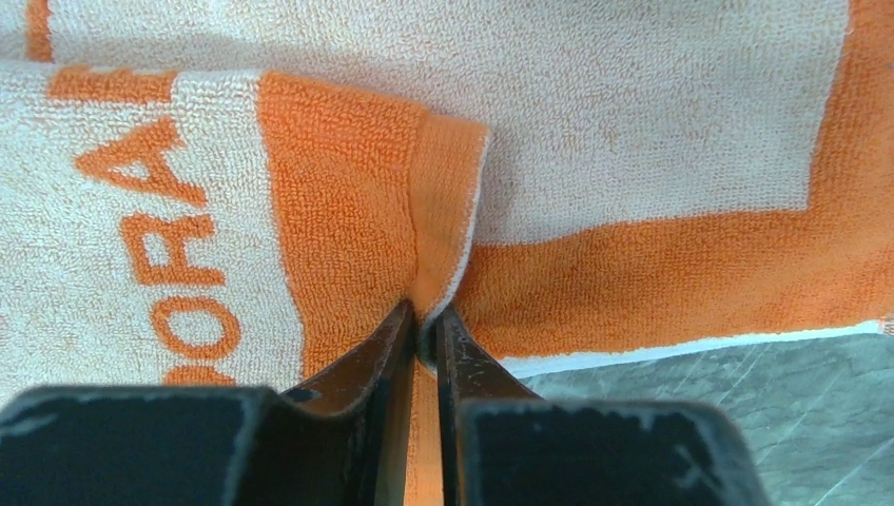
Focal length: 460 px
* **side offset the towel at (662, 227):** right: 2.8 inches
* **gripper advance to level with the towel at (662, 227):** 0.5 inches
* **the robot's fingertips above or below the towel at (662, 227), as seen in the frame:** below
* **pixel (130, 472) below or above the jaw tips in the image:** below
